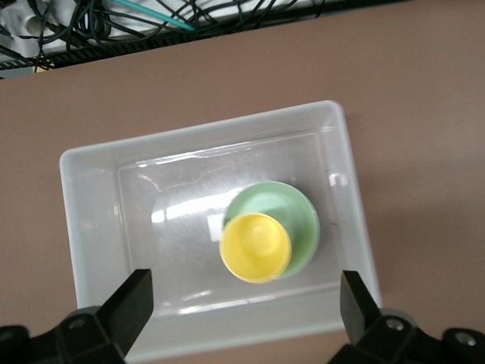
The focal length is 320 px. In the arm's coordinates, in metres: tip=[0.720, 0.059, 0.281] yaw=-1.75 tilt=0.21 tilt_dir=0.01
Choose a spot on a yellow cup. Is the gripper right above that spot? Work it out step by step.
Yellow cup: pixel (256, 247)
Where the gripper would land: (266, 244)
Offset right in the image ≈ -0.012 m
Offset up in the image ≈ -0.003 m
Image right, in the arm's axes = (cos(yaw), sin(yaw)) = (cos(-1.75), sin(-1.75)) = (-0.178, -0.984)
Image up, in the arm's axes = (-sin(yaw), cos(yaw)) = (0.984, -0.178)
Move = offset right · image right + offset up · image up = -0.012 · (-0.178, -0.984) + (-0.003) · (0.984, -0.178) = (-0.001, 0.012) m
New position = tip + move = (0.720, 0.059) + (-0.001, 0.012) = (0.719, 0.071) m
Distance to move = √((-0.001)² + 0.012²) = 0.012 m
Lined up (within 0.02 m)? 0.012 < 0.02, so yes
